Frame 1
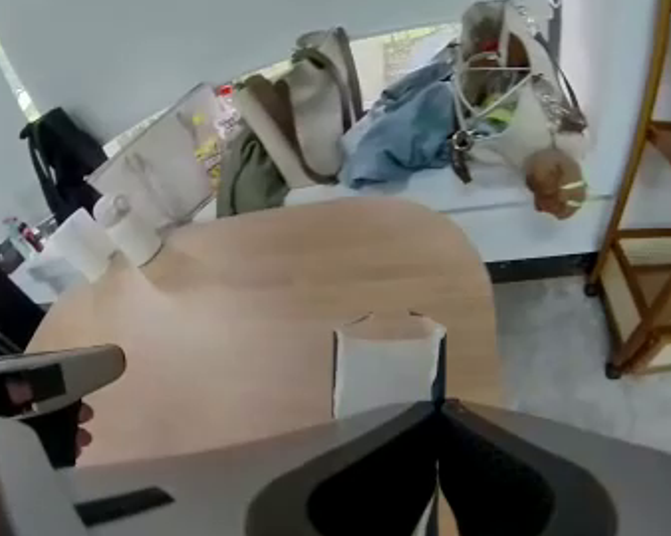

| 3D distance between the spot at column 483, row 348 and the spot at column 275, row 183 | 21.8 inches |
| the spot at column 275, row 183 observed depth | 25.5 inches |
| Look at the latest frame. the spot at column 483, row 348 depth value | 8.5 inches |
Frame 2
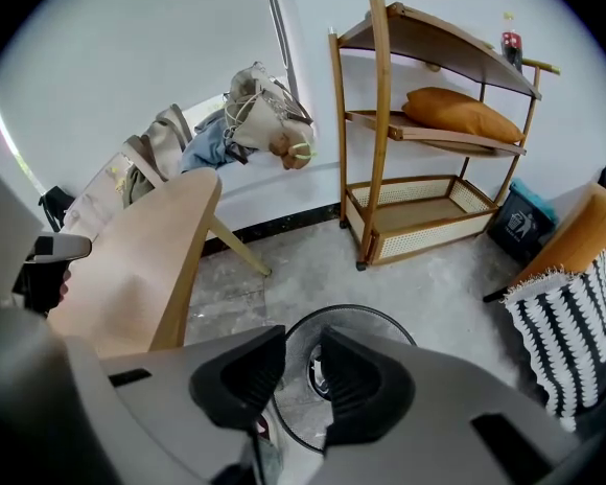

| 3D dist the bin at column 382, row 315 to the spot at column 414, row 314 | 13.1 inches |
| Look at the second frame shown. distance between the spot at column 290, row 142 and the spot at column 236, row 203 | 13.9 inches |
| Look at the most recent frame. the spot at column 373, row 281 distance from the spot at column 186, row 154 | 29.4 inches |
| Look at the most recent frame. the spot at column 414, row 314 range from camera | 16.8 inches |
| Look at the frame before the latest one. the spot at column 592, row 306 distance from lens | 22.2 inches |
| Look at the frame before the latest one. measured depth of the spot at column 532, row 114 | 12.5 inches |
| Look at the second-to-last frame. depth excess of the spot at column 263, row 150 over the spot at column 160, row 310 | 6.4 inches |
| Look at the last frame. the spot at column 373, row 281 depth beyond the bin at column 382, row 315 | 12.1 inches |
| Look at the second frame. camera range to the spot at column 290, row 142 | 14.1 inches |
